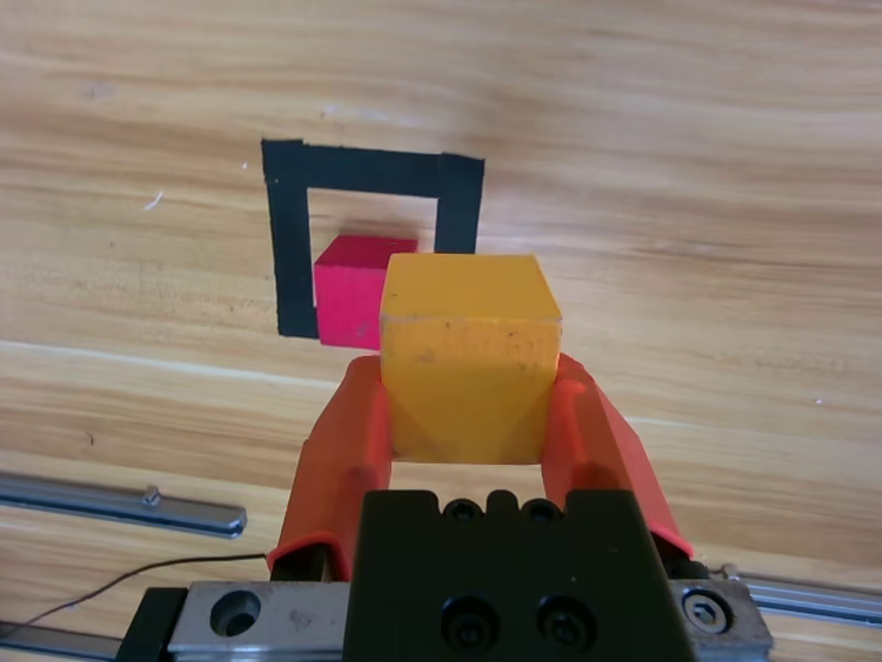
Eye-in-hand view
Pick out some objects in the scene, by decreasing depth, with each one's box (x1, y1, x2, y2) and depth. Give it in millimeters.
metal rail: [0, 473, 247, 538]; 364 mm
metal rail: [714, 564, 882, 629]; 343 mm
black square tape outline: [262, 139, 484, 338]; 251 mm
red cube: [314, 236, 418, 350]; 227 mm

